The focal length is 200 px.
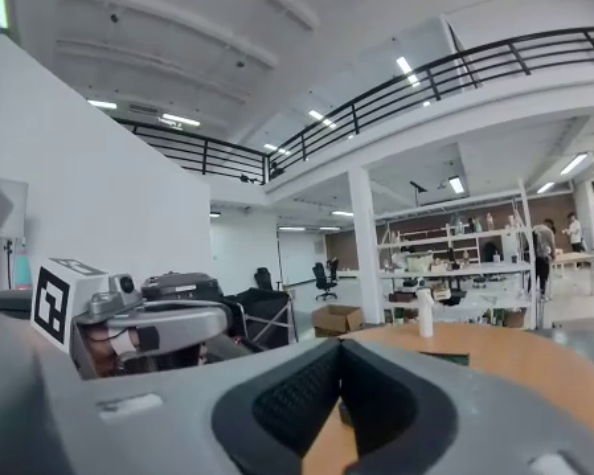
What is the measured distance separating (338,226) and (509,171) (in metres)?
4.886

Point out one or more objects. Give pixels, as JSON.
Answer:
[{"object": "box", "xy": [446, 356]}]

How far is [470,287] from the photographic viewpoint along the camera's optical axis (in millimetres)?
4017

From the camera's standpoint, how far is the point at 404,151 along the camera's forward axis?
2155 mm

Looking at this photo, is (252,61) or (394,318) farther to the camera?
(252,61)

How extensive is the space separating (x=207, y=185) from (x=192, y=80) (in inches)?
174.17

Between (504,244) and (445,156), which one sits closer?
(445,156)

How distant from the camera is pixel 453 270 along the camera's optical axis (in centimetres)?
185.6

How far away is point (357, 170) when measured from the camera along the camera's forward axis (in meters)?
2.649

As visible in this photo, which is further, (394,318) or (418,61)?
(418,61)

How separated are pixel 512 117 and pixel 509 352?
2383mm

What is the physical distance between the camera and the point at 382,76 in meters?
4.028

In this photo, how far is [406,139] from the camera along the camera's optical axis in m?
2.095

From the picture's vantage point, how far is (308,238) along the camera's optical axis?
6552mm

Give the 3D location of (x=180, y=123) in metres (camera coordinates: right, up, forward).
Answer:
(-3.766, 3.467, 5.602)

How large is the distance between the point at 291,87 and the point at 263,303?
4567 millimetres

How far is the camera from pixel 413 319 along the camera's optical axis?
246.6 centimetres

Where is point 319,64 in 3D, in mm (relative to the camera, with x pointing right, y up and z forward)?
(292, 3571, 3370)
